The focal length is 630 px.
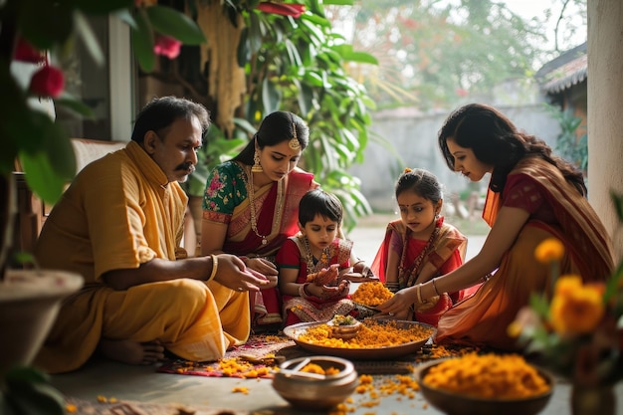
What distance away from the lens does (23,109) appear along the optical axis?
1754mm

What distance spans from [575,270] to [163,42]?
2078 millimetres

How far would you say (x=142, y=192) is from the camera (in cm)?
302

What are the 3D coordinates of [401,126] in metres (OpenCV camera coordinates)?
(1.58, -1.42, 11.14)

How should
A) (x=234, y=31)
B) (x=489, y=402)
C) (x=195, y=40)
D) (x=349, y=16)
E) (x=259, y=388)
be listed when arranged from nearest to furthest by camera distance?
(x=489, y=402), (x=195, y=40), (x=259, y=388), (x=234, y=31), (x=349, y=16)

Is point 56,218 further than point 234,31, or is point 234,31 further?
point 234,31

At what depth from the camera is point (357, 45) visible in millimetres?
10539

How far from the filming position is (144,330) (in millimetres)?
2895

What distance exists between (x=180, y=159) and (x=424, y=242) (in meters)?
1.57

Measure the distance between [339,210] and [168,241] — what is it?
40.8 inches

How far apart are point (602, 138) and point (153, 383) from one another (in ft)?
10.1

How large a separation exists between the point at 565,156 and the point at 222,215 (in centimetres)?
348

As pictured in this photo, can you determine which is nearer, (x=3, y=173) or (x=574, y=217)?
(x=3, y=173)

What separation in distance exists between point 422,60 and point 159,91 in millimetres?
6711

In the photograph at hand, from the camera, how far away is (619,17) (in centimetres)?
374

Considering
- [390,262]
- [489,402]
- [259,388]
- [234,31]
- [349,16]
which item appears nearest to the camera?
[489,402]

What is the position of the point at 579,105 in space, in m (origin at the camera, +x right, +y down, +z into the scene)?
(2.33, -0.88, 5.50)

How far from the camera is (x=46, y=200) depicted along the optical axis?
205cm

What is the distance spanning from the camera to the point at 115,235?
2748 mm

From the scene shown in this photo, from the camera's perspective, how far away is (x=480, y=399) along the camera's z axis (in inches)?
71.9

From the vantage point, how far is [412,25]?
35.7ft

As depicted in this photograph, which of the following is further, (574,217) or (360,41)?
(360,41)

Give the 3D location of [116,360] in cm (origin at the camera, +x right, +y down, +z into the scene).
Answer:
(-91, 72, 298)
